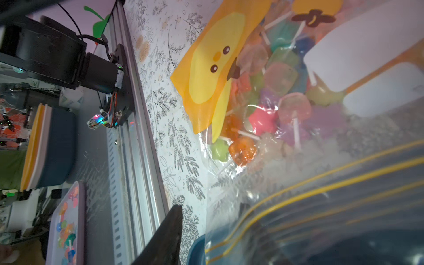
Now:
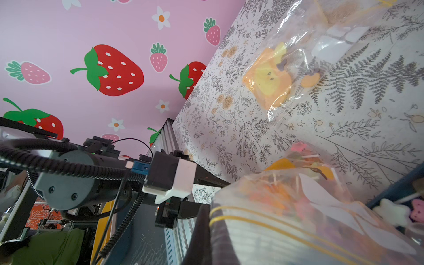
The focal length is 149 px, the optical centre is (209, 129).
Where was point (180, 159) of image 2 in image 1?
moved
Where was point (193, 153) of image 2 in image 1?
[149, 40]
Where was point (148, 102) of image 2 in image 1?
out of view
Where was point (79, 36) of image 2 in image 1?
out of view
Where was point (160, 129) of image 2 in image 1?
[108, 17]
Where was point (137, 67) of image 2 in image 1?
out of view
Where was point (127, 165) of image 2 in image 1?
moved
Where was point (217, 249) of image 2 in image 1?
on the gripper
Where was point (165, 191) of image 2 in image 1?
moved
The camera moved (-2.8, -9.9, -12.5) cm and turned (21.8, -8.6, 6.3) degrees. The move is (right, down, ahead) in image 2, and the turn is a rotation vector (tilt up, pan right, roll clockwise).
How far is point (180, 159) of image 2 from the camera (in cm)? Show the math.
Same point in image 1: it moved, so can't triangulate
Estimated depth ~ 16.0 cm
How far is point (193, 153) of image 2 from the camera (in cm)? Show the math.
Same point in image 1: (149, 40)
Lens distortion: small, but non-square pixels can throw off triangulation
Estimated depth ~ 46.2 cm
